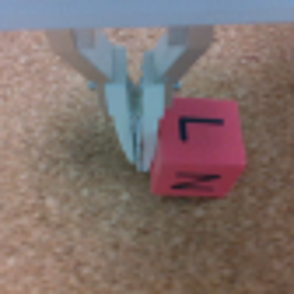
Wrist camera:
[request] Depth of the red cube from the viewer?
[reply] I'd say 22.8 cm.
